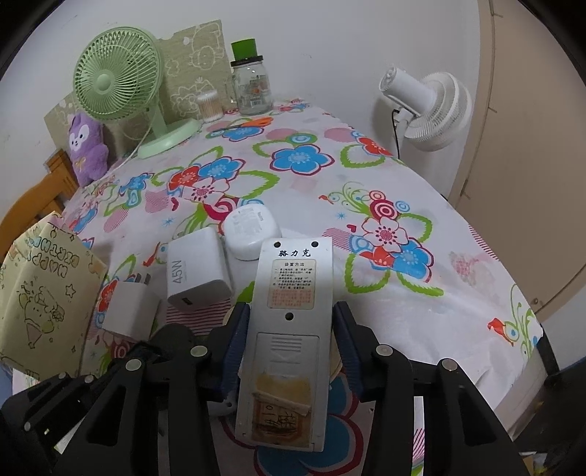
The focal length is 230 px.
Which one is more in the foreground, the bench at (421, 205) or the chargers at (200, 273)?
The chargers.
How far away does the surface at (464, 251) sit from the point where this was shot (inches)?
6.2 in.
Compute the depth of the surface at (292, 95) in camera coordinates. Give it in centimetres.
54.1 cm.
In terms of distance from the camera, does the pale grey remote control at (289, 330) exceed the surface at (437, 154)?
Nope.
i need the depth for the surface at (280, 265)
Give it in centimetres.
12.3 cm.
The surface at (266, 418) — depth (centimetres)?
8.9 cm.
